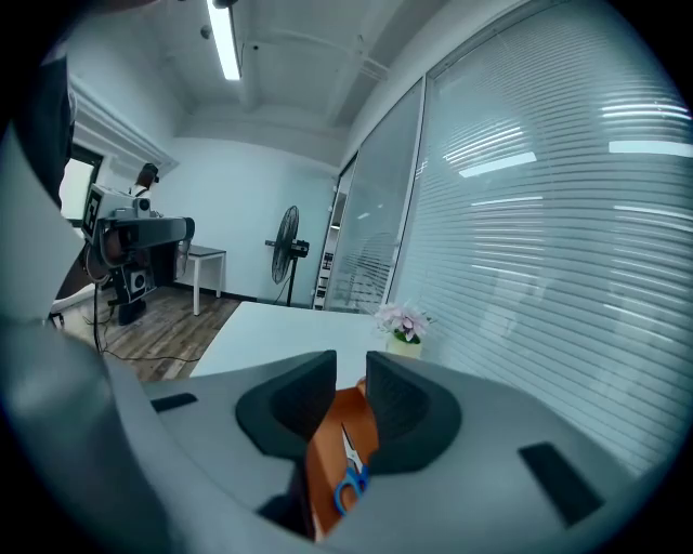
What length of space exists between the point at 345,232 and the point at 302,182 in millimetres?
1391

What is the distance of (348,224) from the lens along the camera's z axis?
4.903 ft

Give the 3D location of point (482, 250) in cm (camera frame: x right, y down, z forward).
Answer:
(36.4, -6.0, 38.2)

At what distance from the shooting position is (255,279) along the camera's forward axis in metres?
2.250

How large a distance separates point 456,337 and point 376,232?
72.0cm

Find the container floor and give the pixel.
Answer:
(324,460)

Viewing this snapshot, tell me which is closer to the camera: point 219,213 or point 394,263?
point 394,263

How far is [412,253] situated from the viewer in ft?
2.193

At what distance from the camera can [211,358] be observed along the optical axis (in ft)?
0.867

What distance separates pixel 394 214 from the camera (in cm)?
80.7

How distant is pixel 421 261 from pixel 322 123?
299.0cm

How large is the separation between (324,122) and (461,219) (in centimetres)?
301.3

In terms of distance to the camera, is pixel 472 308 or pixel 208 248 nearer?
pixel 472 308

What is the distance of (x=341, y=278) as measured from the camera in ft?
4.741

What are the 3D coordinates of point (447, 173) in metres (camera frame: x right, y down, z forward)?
(0.364, -0.374, 0.512)

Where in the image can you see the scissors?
(350, 476)

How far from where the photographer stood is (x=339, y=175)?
7.684 ft

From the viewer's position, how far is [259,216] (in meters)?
2.123

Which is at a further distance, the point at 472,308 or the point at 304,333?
the point at 304,333
